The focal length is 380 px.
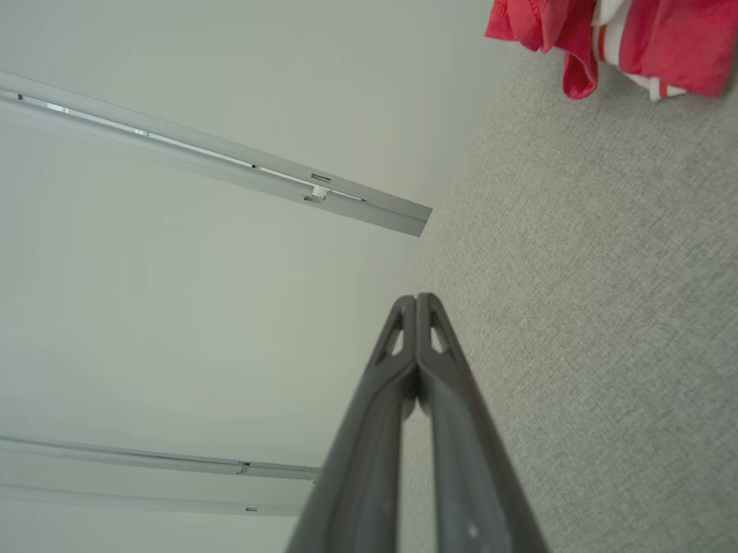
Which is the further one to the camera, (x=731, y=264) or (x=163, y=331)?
(x=163, y=331)

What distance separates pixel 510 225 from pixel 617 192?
0.081m

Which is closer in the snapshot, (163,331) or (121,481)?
(163,331)

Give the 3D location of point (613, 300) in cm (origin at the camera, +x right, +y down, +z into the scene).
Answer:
(10.7, 1.1, 15.7)

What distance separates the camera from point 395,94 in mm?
641

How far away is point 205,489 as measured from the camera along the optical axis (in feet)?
4.024

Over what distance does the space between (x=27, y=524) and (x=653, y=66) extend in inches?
64.31

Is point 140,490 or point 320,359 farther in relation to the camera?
point 140,490

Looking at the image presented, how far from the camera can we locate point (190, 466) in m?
1.250

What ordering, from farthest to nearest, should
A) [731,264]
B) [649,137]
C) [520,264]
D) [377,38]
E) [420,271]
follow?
[377,38]
[420,271]
[520,264]
[649,137]
[731,264]

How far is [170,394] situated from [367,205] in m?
0.771

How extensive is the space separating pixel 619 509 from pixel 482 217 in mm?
204

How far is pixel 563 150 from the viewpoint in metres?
0.211

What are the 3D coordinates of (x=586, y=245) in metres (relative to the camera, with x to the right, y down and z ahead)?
(0.107, -0.015, 0.178)

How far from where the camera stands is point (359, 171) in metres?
0.722

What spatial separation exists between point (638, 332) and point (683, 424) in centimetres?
3.7

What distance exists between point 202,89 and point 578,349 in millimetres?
690

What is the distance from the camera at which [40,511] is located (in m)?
1.087

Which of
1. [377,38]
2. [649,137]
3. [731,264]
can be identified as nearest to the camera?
[731,264]

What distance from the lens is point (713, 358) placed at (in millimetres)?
116

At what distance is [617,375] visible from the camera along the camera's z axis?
14.8 centimetres

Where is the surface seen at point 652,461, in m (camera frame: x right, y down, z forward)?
(0.104, 0.068, 0.128)

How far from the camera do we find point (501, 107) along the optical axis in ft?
1.027
